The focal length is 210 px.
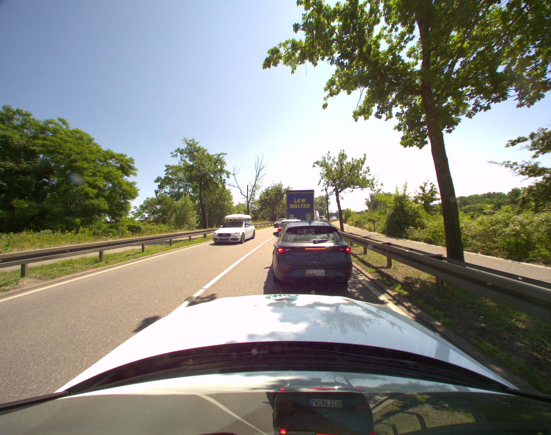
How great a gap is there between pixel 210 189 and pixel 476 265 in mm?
16040

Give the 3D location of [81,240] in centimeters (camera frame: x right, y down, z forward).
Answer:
(-1352, 164, 1408)

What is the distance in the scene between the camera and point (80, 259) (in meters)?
7.11

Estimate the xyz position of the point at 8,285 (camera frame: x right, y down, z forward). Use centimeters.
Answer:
(-590, 149, 450)

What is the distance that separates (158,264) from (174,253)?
219 cm

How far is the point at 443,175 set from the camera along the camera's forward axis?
14.1 ft

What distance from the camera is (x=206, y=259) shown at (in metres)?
7.69

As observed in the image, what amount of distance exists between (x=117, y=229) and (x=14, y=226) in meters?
6.22

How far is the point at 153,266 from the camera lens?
258 inches

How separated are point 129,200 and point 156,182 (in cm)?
2023

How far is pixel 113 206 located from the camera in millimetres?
20403

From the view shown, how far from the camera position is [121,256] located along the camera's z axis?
26.7 feet

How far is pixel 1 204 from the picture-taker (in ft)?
50.6

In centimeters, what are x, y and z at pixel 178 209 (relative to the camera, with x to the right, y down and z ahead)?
(-1278, -79, 2606)

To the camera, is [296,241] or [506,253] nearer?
[296,241]

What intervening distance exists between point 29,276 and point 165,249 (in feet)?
15.3

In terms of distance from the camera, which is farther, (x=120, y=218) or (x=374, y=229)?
(x=120, y=218)

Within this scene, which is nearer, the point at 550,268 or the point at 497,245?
the point at 550,268

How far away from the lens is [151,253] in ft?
28.4

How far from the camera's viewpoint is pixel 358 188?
1572 cm

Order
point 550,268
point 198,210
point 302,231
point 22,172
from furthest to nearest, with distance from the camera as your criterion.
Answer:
1. point 198,210
2. point 22,172
3. point 550,268
4. point 302,231

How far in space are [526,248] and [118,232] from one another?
84.2 ft

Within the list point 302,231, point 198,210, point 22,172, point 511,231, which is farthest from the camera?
point 198,210
